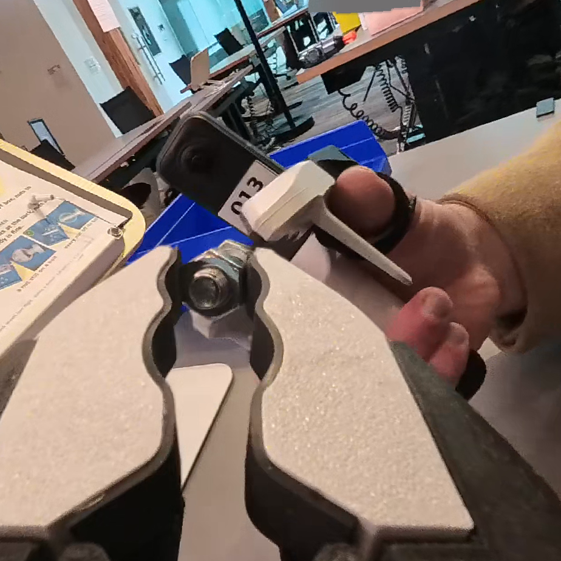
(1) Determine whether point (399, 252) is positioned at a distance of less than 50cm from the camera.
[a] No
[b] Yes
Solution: [b]
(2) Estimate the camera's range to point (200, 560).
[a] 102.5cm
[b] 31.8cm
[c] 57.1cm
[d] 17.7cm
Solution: [b]
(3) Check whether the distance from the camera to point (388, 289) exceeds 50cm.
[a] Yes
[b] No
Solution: [b]
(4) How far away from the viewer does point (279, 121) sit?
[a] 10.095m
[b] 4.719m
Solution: [b]
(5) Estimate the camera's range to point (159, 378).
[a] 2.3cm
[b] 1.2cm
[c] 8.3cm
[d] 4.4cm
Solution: [c]
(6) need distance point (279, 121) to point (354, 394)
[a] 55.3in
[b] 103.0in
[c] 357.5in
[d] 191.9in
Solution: [d]
